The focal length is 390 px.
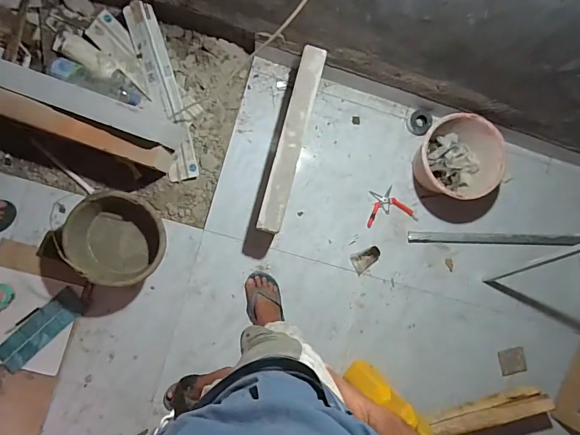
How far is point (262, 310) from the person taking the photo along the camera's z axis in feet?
4.282

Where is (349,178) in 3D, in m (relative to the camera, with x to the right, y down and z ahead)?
(0.221, -0.146, 1.451)

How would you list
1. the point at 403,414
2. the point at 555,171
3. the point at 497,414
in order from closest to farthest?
the point at 403,414 < the point at 497,414 < the point at 555,171

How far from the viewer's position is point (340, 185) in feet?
4.737

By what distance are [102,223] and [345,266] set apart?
2.769 ft

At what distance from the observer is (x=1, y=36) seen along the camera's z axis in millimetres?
1400

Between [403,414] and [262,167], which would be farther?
[262,167]

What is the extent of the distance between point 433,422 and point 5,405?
1435mm

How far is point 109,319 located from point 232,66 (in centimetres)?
101.4

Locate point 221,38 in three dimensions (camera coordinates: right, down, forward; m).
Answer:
(-0.256, -0.672, 1.459)

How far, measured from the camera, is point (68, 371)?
4.234 feet

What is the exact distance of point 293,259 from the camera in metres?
1.399

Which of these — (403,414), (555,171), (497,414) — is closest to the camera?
(403,414)

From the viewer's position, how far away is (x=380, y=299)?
1436mm

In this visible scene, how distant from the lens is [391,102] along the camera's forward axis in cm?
154.4

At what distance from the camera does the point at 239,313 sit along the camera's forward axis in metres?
1.353

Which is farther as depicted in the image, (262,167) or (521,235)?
(521,235)

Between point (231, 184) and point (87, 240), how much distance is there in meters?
0.504

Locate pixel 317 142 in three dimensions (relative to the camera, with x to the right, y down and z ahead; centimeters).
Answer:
(10.1, -28.0, 143.7)

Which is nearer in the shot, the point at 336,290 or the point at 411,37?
the point at 411,37

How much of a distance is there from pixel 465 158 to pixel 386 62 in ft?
1.501

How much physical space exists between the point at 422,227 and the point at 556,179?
57.6 cm

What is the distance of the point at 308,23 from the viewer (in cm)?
118.8
